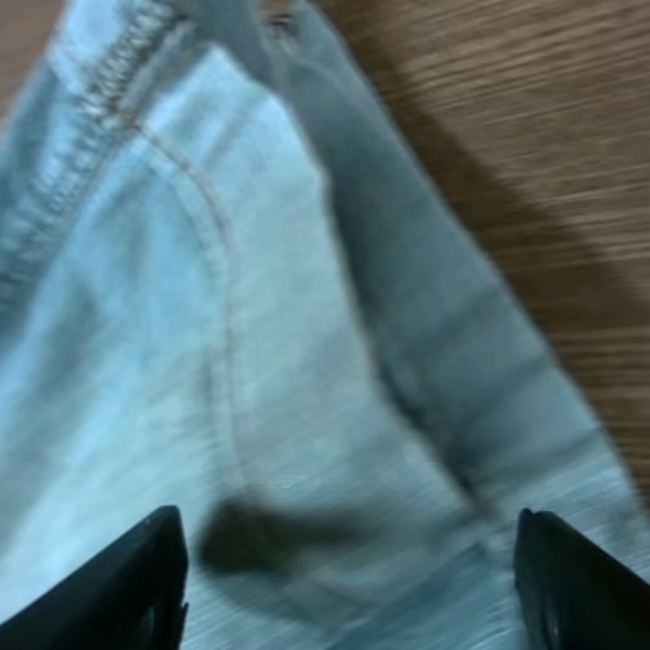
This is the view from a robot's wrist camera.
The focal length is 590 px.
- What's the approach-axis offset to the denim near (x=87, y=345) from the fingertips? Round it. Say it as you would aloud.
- Four inches.
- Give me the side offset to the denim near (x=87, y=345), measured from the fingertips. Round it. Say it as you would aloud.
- Left: three inches.
